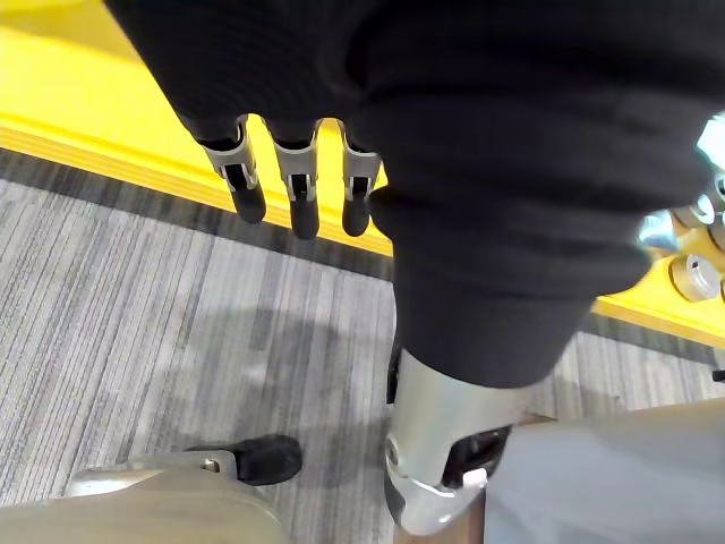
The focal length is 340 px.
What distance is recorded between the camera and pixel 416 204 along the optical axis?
0.07 m

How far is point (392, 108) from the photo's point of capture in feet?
0.20

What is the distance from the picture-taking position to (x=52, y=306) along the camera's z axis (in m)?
0.55

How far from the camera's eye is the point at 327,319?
678 mm

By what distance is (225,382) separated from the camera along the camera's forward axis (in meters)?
0.59

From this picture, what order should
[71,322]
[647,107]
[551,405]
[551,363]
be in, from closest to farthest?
1. [647,107]
2. [551,363]
3. [71,322]
4. [551,405]

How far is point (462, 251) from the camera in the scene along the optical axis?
0.231ft

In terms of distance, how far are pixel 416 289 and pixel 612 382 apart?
0.93 metres

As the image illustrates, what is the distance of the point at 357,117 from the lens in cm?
7.1

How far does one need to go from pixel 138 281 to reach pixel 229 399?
0.26 m

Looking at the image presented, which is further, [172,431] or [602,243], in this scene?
[172,431]

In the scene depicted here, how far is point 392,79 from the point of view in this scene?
0.201ft

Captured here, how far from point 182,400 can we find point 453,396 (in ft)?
1.96

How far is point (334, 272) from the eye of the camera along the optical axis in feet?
2.33

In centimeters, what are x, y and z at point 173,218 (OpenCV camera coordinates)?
(-36.6, -12.0, 64.4)

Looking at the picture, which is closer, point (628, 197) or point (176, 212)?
point (628, 197)

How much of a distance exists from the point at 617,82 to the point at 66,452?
0.72 metres

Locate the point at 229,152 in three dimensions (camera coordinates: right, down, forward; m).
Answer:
(-0.054, -0.050, 0.132)

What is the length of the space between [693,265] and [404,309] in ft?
2.75

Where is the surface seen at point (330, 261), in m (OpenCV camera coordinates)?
(-0.084, -0.045, 0.716)

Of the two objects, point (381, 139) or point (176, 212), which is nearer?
point (381, 139)

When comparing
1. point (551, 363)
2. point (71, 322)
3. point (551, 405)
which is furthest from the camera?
point (551, 405)

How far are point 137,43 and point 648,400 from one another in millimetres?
1082
